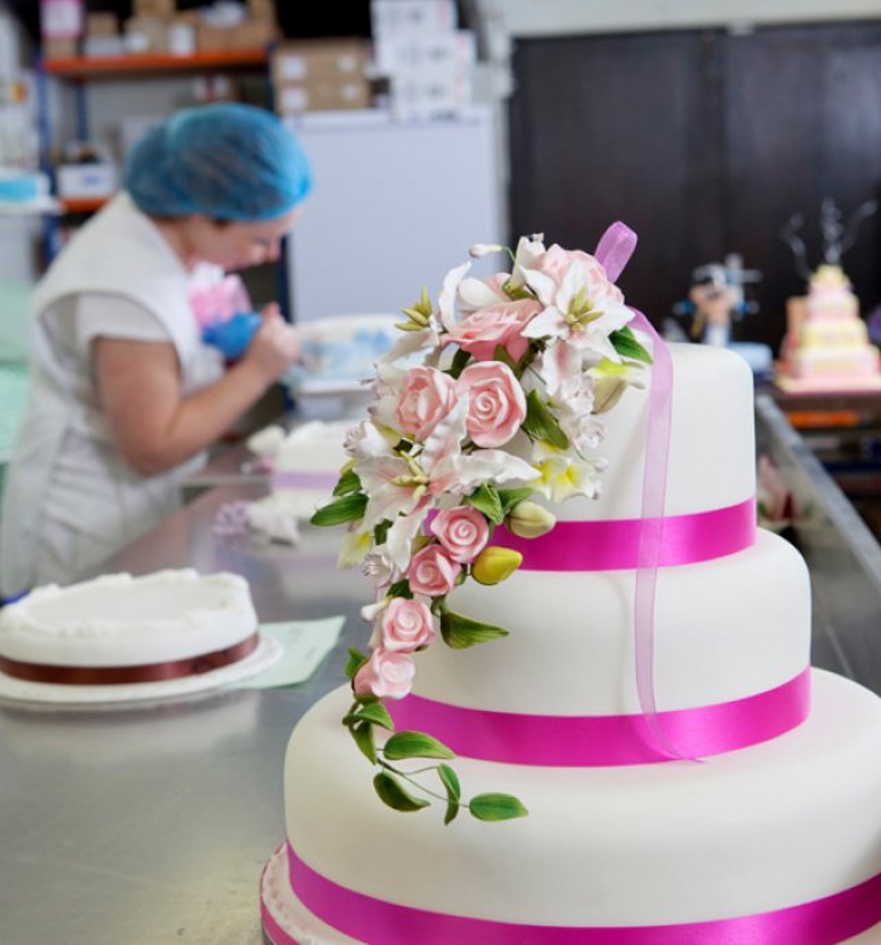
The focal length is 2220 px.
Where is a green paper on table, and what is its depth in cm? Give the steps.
Pixel: (296, 650)
Endpoints: (240, 688), (344, 617)
Apparent size = √((344 - 240)² + (688 - 617)²) = 126 px
Physical size ≈ 11.0 cm
Distance = focal length · physical size / apparent size = 2220 · 11.0 / 126 = 193.8 cm
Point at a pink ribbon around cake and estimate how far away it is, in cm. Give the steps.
Pixel: (604, 730)
Endpoints: (398, 726), (807, 714)
Apparent size = √((807 - 398)² + (726 - 714)²) = 409 px
Physical size ≈ 22.5 cm
Distance = focal length · physical size / apparent size = 2220 · 22.5 / 409 = 122.1 cm
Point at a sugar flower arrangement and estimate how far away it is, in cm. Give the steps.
Pixel: (470, 471)
Endpoints: (375, 785), (548, 248)
Apparent size = √((548 - 375)² + (785 - 248)²) = 564 px
Physical size ≈ 29.3 cm
Distance = focal length · physical size / apparent size = 2220 · 29.3 / 564 = 115.3 cm
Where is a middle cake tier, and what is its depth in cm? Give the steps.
Pixel: (598, 637)
Endpoints: (419, 667), (810, 612)
Apparent size = √((810 - 419)² + (667 - 612)²) = 395 px
Physical size ≈ 21.7 cm
Distance = focal length · physical size / apparent size = 2220 · 21.7 / 395 = 122.0 cm
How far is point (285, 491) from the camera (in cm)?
274.1
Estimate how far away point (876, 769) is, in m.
1.232
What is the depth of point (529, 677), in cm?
121.7
